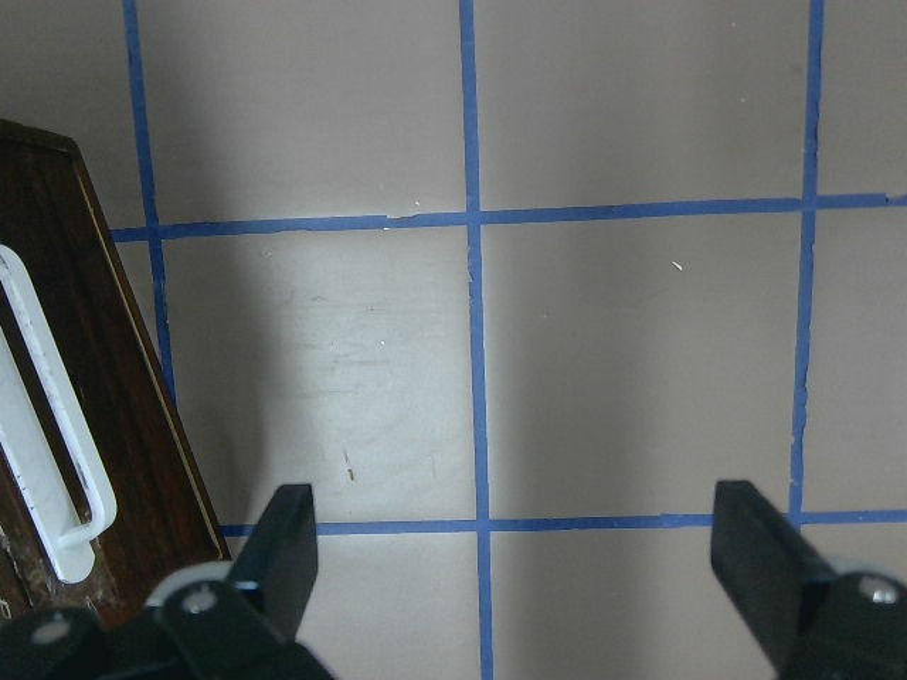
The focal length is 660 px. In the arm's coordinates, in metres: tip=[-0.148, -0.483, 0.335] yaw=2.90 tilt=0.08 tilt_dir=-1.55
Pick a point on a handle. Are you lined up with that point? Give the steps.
Handle: at (64, 534)
Spot straight below the gripper: (500, 329)
Gap right in the image ~ -0.234 m
Gap up in the image ~ -0.088 m
Image right, in the arm's axes = (cos(yaw), sin(yaw)) = (cos(2.90), sin(2.90)) = (-0.971, 0.239)
Image up, in the arm's axes = (-sin(yaw), cos(yaw)) = (-0.239, -0.971)
Move = gap right * image right + gap up * image up = -0.234 * (-0.971, 0.239) + (-0.088) * (-0.239, -0.971) = (0.248, 0.030) m
Goal = tip + move = (-0.148, -0.483) + (0.248, 0.030) = (0.100, -0.453) m
Distance to move = sqrt(0.248**2 + 0.030**2) = 0.250 m
Lined up (within 0.02 m)? 0.250 >= 0.02, so no
